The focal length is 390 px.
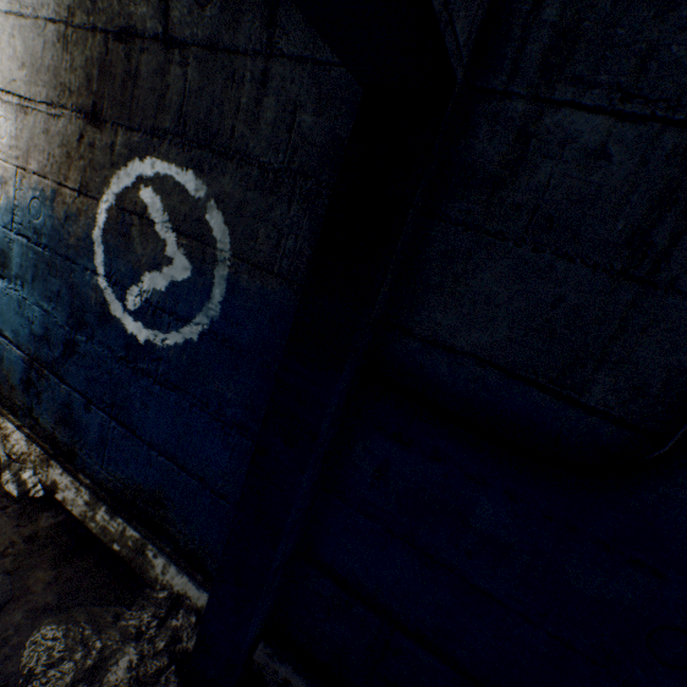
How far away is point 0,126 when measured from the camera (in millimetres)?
1992

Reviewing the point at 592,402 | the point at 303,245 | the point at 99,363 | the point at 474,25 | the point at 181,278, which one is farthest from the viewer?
the point at 99,363

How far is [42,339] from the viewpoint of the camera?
2.07 m

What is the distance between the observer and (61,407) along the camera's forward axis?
2068 millimetres

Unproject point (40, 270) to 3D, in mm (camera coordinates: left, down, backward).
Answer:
(1601, -383, -1997)

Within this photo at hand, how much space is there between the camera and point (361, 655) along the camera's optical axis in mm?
1456

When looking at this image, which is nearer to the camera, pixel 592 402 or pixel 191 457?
pixel 592 402

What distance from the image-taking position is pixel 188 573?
5.82 feet

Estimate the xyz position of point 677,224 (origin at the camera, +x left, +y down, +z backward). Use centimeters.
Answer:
(-77, -28, -95)

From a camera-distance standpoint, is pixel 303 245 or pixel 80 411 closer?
pixel 303 245

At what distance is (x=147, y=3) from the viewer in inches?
57.3

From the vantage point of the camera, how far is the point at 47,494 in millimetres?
2066

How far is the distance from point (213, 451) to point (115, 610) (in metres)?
0.82

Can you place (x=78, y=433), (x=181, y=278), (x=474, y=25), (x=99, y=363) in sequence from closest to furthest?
(x=474, y=25)
(x=181, y=278)
(x=99, y=363)
(x=78, y=433)

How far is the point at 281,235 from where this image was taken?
138 centimetres

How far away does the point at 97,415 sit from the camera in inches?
76.6

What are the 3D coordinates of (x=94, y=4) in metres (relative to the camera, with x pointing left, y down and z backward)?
(1.02, -1.39, -1.57)

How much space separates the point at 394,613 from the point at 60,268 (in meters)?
2.17

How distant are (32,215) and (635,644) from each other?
2.96m

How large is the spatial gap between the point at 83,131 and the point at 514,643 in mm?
2595

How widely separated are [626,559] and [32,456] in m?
2.76

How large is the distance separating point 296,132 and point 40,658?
210 centimetres
